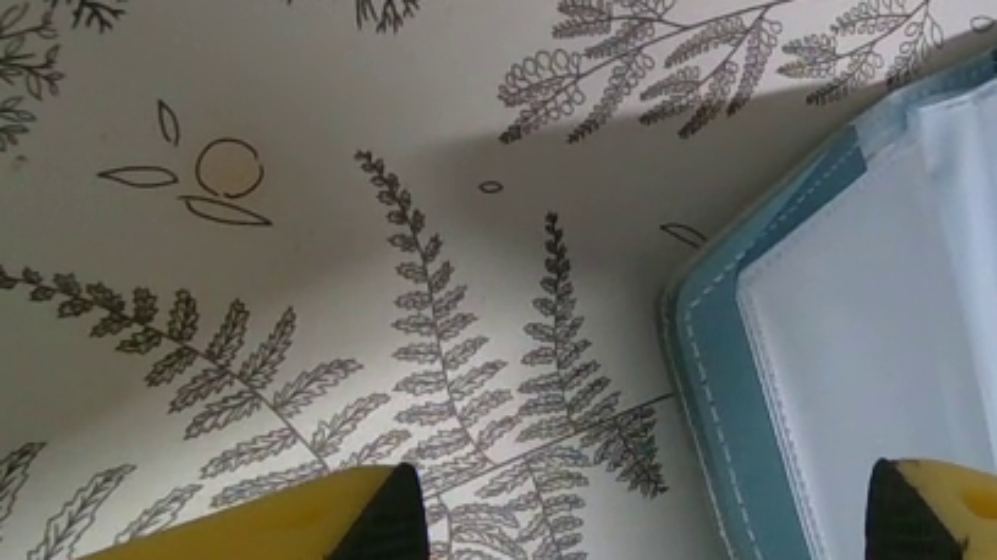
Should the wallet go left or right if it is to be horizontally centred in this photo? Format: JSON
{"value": "left"}

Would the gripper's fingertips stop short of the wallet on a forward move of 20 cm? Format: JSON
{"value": false}

